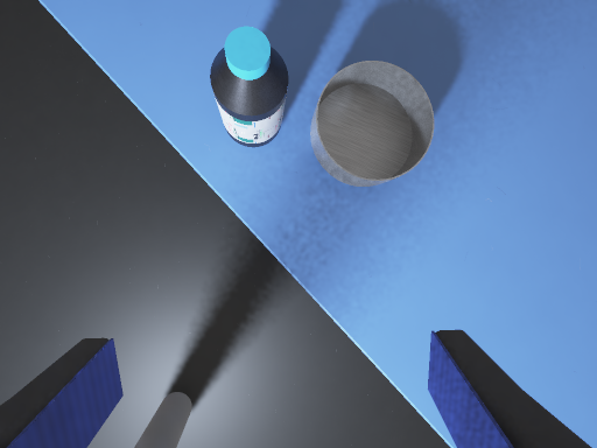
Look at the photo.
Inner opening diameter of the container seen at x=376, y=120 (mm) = 112
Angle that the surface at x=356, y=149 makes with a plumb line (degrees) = 90
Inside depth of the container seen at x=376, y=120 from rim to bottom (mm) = 44
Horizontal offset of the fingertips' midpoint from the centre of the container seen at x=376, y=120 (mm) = 180
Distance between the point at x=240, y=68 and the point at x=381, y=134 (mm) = 195
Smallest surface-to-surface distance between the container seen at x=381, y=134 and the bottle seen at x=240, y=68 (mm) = 30
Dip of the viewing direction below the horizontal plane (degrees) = 84
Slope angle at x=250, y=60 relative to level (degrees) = 0
